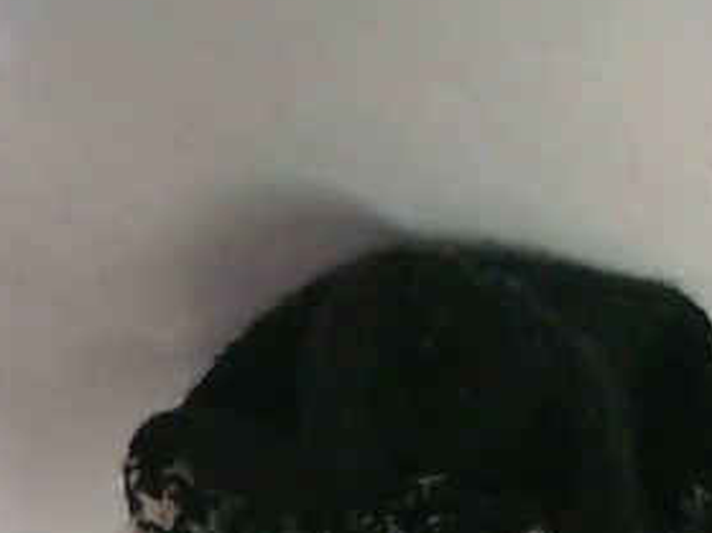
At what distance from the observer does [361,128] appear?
7.1 cm

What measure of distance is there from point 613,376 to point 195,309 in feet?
0.108

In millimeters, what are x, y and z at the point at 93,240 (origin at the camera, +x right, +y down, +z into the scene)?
(-20, -2, 75)

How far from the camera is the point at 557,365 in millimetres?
73

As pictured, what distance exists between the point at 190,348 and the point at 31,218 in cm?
1.7

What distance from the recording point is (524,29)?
6.7 centimetres

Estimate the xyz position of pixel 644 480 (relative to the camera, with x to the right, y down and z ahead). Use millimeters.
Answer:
(24, 18, 83)

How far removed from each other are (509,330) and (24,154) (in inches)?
1.44

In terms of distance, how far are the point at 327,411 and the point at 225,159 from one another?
0.77 inches

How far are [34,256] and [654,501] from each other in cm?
5.4

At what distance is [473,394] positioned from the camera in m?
0.074

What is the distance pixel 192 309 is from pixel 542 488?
0.100 ft

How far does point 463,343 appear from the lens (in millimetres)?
73

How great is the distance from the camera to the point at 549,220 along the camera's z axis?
7.6 centimetres

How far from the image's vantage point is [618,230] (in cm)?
7.7

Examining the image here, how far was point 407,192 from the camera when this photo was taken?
74 millimetres

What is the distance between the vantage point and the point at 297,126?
70mm

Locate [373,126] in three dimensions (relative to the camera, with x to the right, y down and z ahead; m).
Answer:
(0.001, -0.010, 0.071)
